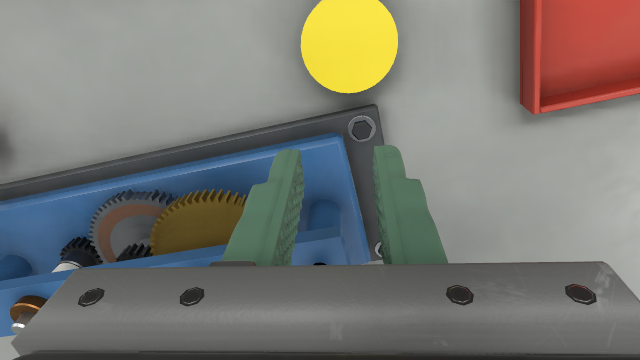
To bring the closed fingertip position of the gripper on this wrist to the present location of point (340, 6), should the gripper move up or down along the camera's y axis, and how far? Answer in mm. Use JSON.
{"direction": "up", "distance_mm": 84}

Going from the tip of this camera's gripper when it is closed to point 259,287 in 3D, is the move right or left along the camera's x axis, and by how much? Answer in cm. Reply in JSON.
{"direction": "left", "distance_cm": 2.0}

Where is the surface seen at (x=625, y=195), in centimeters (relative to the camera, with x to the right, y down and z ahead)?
(21.3, 1.1, 26.1)

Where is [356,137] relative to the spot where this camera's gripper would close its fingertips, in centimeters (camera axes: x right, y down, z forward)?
(1.5, -2.2, 7.5)

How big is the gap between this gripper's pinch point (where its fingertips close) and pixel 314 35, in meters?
0.081

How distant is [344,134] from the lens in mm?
243

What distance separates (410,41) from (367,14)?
39mm

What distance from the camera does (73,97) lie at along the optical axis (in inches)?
9.87

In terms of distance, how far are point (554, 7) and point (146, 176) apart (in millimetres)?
266

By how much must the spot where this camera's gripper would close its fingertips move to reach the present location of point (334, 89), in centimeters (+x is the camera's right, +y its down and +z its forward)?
(0.0, -4.6, 5.0)

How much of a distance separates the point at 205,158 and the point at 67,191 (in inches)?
4.07

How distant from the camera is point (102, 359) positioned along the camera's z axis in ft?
0.203

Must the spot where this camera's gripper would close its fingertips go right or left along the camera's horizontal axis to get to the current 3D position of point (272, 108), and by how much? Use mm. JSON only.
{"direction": "left", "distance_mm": 39}

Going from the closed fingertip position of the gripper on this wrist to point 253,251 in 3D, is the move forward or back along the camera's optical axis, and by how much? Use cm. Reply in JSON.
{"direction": "back", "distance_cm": 6.2}

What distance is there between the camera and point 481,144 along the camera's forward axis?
0.818 feet

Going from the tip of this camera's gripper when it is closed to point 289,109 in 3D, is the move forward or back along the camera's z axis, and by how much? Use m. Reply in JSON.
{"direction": "forward", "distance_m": 0.082}

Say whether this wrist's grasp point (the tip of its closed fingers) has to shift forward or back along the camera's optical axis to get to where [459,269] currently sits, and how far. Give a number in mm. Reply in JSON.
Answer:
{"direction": "back", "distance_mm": 90}

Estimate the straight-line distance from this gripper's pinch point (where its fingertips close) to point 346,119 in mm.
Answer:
82

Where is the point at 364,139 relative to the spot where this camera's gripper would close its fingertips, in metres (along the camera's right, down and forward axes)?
(0.021, -0.021, 0.079)

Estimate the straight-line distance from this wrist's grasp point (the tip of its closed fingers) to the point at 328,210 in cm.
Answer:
8.1
